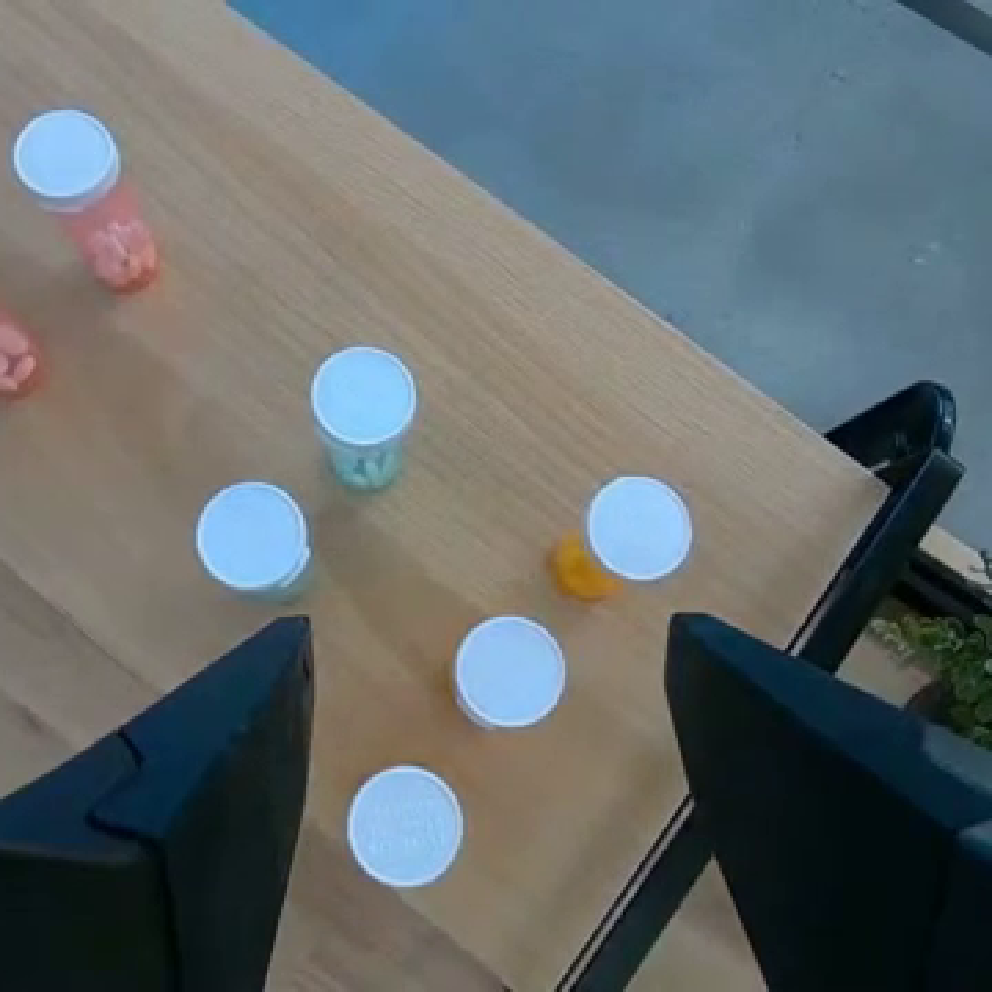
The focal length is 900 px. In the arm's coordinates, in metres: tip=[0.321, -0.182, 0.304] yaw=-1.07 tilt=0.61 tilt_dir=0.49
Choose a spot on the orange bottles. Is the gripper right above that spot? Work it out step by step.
Orange bottles: pixel (508, 670)
Where the gripper would land: (461, 689)
Offset right in the image ≈ 0.011 m
Offset up in the image ≈ 0.004 m
Image right, in the arm's axes = (cos(yaw), sin(yaw)) = (cos(-1.07), sin(-1.07)) = (0.480, -0.877)
Image up, in the arm's axes = (-sin(yaw), cos(yaw)) = (0.877, 0.480)
Move = offset right * image right + offset up * image up = 0.011 * (0.480, -0.877) + 0.004 * (0.877, 0.480) = (0.009, -0.008) m
New position = tip + move = (0.321, -0.182) + (0.009, -0.008) = (0.330, -0.190) m
Length of the move = sqrt(0.009^2 + (-0.008)^2) = 0.012 m
Lined up (within 0.02 m)? 0.012 < 0.02, so yes
